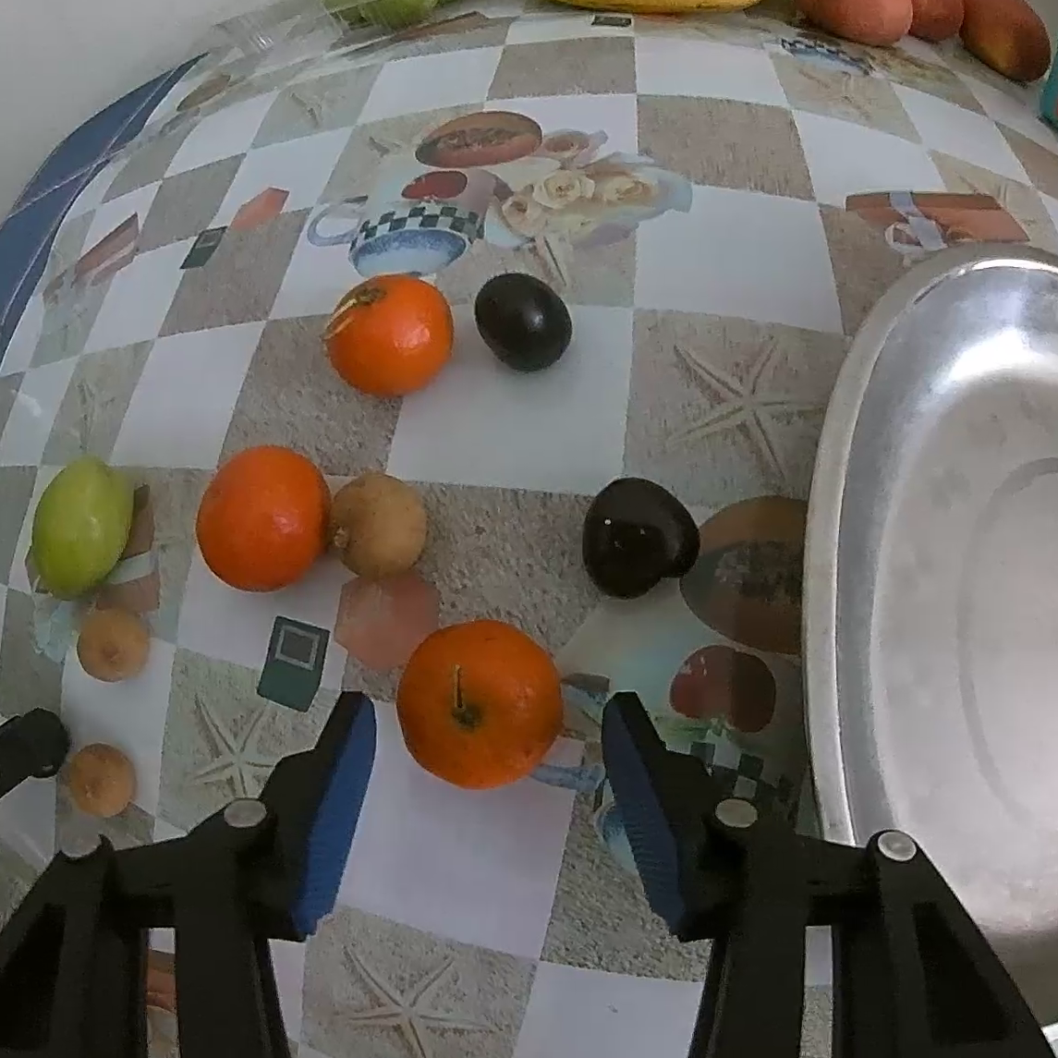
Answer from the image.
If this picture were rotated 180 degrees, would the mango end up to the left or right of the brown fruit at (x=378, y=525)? right
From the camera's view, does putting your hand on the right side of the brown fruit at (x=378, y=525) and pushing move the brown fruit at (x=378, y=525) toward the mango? yes
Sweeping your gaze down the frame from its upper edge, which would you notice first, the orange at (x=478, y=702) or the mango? the mango
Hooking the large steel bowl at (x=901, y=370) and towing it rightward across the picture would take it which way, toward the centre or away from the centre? away from the centre
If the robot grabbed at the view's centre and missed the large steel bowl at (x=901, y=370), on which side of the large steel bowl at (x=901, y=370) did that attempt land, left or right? left
